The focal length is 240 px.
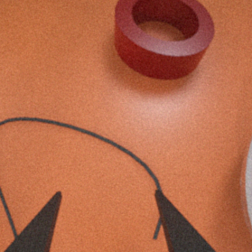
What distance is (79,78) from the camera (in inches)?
10.51

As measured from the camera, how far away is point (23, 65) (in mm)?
270

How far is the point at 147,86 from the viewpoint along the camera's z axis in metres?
0.269

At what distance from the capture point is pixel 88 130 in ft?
0.796

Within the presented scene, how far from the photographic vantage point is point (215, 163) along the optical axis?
0.244 metres

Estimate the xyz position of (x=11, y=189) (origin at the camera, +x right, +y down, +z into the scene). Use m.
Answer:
(-0.117, 0.064, 0.220)

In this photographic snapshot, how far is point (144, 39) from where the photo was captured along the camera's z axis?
23.2 centimetres

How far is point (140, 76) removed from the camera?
272mm

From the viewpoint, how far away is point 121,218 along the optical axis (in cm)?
21.9

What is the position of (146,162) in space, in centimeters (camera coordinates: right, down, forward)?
(2.0, 3.6, 23.9)

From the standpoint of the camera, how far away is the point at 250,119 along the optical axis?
0.870 feet
